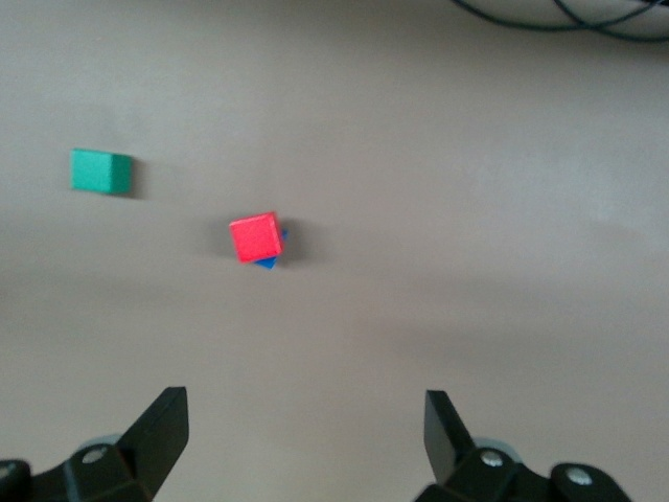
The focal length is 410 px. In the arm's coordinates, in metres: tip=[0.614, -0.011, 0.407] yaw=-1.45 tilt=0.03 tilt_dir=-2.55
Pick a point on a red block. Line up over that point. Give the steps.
Red block: at (255, 238)
Spot straight below the gripper: (322, 254)
Gap right in the image ≈ -0.079 m
Gap up in the image ≈ 0.032 m
Image right, in the arm's axes = (cos(yaw), sin(yaw)) = (cos(-1.45), sin(-1.45)) = (0.121, -0.993)
Image up, in the arm's axes = (-sin(yaw), cos(yaw)) = (0.993, 0.121)
Move = gap right × image right + gap up × image up = -0.079 × (0.121, -0.993) + 0.032 × (0.993, 0.121) = (0.022, 0.082) m
Target = tip + move = (0.614, -0.011) + (0.022, 0.082) = (0.636, 0.071) m
Distance to move = √(0.022² + 0.082²) = 0.085 m
Already lined up (within 0.02 m)? 0.085 ≥ 0.02, so no
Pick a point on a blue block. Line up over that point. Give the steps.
Blue block: at (268, 261)
Spot straight below the gripper: (322, 254)
Gap right in the image ≈ -0.070 m
Gap up in the image ≈ -0.002 m
Image right, in the arm's axes = (cos(yaw), sin(yaw)) = (cos(-1.45), sin(-1.45)) = (0.121, -0.993)
Image up, in the arm's axes = (-sin(yaw), cos(yaw)) = (0.993, 0.121)
Move = gap right × image right + gap up × image up = -0.070 × (0.121, -0.993) + (-0.002) × (0.993, 0.121) = (-0.010, 0.069) m
Target = tip + move = (0.614, -0.011) + (-0.010, 0.069) = (0.604, 0.058) m
Distance to move = √((-0.010)² + 0.069²) = 0.070 m
Already lined up (within 0.02 m)? 0.070 ≥ 0.02, so no
